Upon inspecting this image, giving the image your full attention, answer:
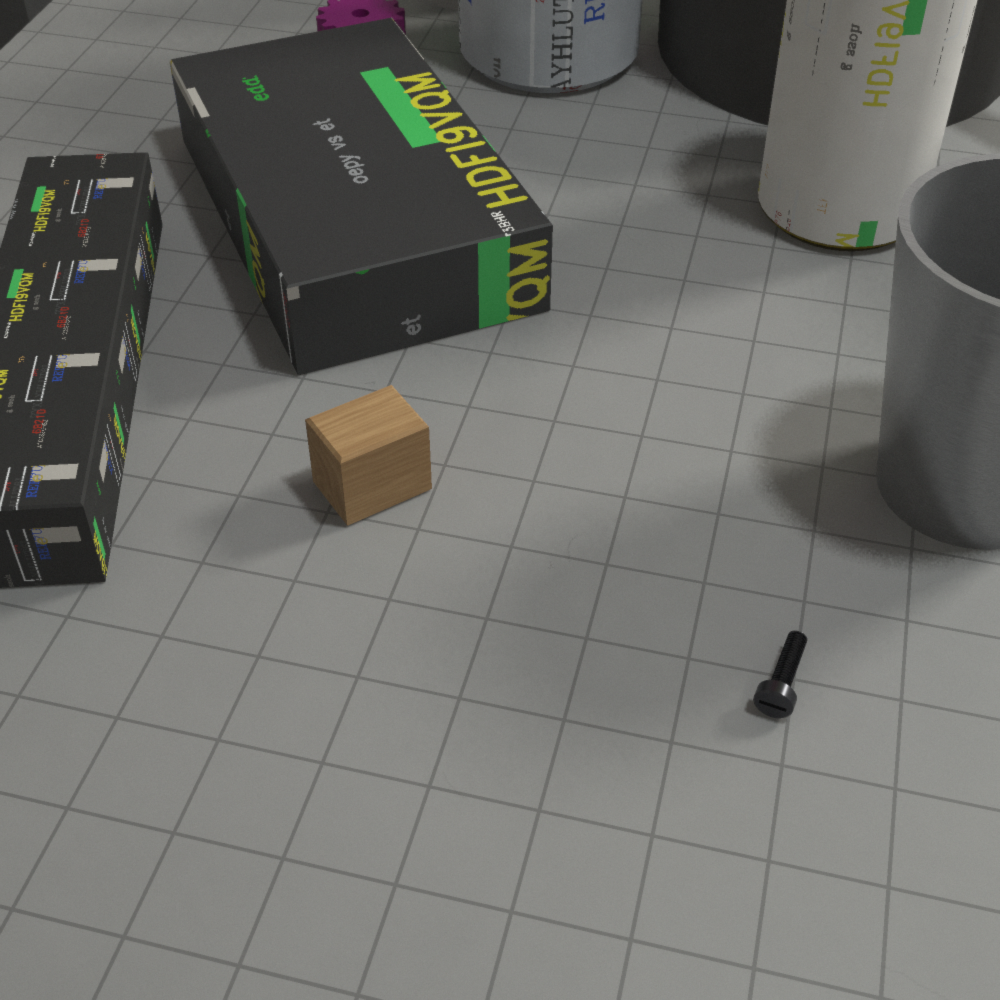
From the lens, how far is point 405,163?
527 millimetres

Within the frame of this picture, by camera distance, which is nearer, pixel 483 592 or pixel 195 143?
pixel 483 592

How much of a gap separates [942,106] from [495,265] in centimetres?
17.5

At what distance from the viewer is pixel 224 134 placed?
1.777ft

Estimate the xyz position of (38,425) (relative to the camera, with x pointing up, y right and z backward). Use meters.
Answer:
(0.023, -0.141, -0.431)

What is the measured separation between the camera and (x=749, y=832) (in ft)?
1.215

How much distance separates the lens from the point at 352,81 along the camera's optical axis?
570mm

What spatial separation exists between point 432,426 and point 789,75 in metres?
0.188

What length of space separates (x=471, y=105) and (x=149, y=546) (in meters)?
0.287

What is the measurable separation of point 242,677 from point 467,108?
325 mm

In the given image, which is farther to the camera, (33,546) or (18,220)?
(18,220)

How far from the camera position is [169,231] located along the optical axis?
56.4cm

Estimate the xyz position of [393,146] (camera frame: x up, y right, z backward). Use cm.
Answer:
(13.4, -4.0, -53.5)

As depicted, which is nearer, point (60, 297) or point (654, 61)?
point (60, 297)

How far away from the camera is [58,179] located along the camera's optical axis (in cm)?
52.8

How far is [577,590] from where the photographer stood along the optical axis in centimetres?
43.0

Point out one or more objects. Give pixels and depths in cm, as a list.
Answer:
- box [71,358]: 45.4 cm

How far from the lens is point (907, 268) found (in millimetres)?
392
